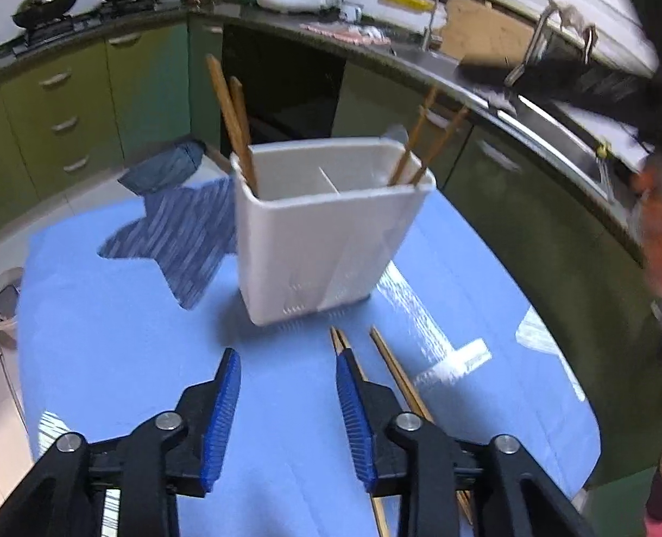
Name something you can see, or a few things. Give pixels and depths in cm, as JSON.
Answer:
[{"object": "white plastic caddy", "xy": [323, 241], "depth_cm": 24.0}, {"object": "blue-clothed table", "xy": [117, 334], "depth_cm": 27.0}]

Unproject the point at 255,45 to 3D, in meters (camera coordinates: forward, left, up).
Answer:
(0.991, 0.244, 0.812)

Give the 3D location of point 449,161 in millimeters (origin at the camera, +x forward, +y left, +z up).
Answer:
(809, -316, 278)

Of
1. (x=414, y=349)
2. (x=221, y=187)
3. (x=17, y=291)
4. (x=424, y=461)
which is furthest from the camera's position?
(x=17, y=291)

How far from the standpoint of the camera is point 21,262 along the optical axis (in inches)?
38.95

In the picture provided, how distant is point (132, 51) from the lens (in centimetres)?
101.3

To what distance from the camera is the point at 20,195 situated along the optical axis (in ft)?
3.22

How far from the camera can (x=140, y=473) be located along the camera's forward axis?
55 millimetres

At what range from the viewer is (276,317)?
1.015 feet

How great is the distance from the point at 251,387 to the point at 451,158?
0.76 meters

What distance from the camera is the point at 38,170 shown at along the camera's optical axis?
1.00m

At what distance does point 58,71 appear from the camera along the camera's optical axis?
0.80 metres

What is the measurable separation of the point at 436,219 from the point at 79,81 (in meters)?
1.42

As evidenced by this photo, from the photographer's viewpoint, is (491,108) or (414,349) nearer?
(414,349)

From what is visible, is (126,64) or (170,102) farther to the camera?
(170,102)

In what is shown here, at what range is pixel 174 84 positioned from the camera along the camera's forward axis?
4.308 ft

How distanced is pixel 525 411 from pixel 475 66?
0.35m

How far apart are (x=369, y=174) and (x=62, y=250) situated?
36.1 cm
